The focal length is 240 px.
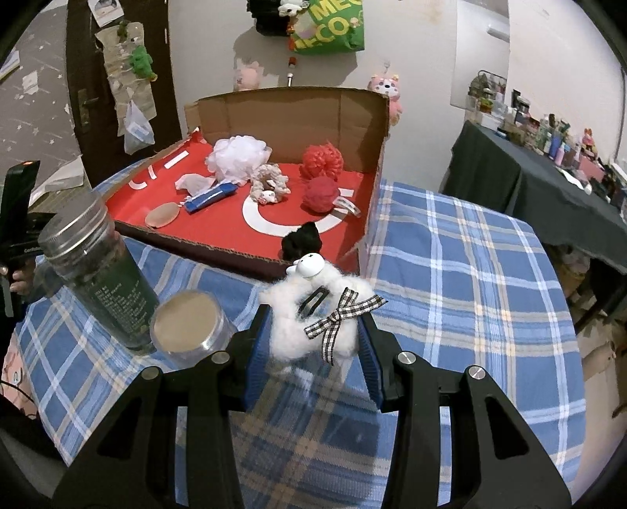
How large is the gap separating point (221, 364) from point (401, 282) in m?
0.180

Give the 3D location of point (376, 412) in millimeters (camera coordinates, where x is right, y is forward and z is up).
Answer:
(42, 127, -106)

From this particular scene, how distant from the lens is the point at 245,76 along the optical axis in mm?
1023

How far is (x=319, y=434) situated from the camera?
11.8cm

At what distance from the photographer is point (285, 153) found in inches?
15.61

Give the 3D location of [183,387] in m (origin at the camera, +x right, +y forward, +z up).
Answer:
(-0.043, 0.063, -0.046)

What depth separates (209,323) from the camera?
0.098 m

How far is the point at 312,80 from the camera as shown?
103.0 centimetres

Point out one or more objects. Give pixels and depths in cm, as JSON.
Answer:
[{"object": "short jar", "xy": [188, 333], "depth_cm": 9.4}, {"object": "black pom", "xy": [302, 239], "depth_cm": 21.1}, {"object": "white fluffy plush", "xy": [314, 313], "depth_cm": 11.5}, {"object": "cream scrunchie", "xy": [270, 184], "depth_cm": 30.8}]

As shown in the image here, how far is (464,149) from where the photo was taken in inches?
34.69

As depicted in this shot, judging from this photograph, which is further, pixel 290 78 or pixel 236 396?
pixel 290 78

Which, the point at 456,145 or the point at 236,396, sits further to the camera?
the point at 456,145

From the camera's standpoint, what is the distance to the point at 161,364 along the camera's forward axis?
148 mm

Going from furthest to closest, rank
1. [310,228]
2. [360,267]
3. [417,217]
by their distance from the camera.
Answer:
1. [417,217]
2. [310,228]
3. [360,267]

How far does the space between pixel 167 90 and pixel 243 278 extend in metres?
1.764

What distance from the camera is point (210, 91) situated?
1.207 metres

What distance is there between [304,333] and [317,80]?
4.244 ft

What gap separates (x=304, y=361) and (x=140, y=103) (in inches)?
65.00
